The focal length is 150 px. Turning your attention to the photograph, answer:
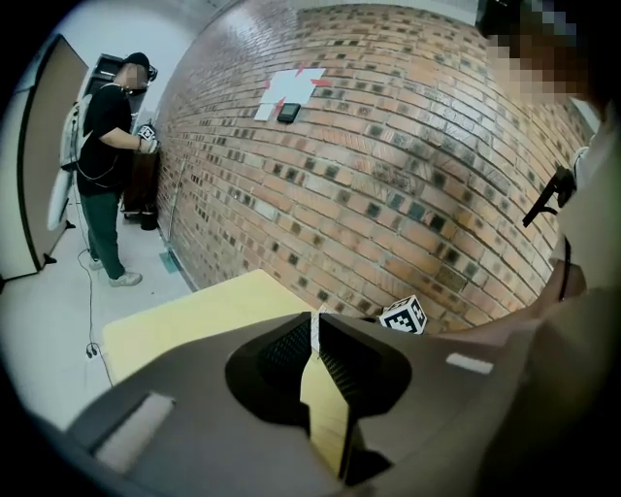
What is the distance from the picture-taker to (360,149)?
1.390 ft

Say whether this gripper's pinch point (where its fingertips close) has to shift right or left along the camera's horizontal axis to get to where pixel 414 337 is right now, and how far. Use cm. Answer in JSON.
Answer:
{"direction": "right", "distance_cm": 4.5}

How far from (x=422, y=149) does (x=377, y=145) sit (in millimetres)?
144

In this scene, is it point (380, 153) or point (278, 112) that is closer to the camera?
point (380, 153)

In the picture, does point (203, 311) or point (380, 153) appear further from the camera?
point (380, 153)

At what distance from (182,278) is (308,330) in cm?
167.3

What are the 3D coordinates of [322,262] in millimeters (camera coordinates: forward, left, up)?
(540, -39, -66)

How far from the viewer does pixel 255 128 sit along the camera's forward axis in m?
0.578

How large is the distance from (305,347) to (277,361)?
3.2cm

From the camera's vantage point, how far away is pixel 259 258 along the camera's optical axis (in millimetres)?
671

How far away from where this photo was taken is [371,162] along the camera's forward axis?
1.372ft

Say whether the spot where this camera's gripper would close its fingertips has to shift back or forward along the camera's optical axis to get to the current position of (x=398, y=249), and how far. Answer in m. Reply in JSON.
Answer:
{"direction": "forward", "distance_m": 0.317}

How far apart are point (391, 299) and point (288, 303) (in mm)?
382

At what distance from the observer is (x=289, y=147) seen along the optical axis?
0.524 metres

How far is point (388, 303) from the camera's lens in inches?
18.08

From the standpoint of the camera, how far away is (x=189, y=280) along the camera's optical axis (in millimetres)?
1073

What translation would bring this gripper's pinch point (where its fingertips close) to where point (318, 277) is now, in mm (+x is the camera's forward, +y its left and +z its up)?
(446, -18, -72)

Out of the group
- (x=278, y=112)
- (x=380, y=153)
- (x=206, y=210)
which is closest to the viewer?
(x=380, y=153)

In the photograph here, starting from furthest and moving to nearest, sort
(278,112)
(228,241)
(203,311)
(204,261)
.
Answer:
(204,261) → (228,241) → (278,112) → (203,311)

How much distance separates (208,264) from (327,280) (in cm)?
85.8

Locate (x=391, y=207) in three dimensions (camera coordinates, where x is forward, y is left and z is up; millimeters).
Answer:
(416, -247, 117)

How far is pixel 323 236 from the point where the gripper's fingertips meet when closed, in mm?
424

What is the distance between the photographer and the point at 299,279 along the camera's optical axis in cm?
59.4

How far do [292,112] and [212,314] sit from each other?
791mm

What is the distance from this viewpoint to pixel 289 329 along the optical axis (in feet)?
0.253

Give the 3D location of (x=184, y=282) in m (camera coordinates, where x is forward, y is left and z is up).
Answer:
(1.136, 1.232, -0.371)

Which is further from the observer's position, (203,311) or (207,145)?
(207,145)
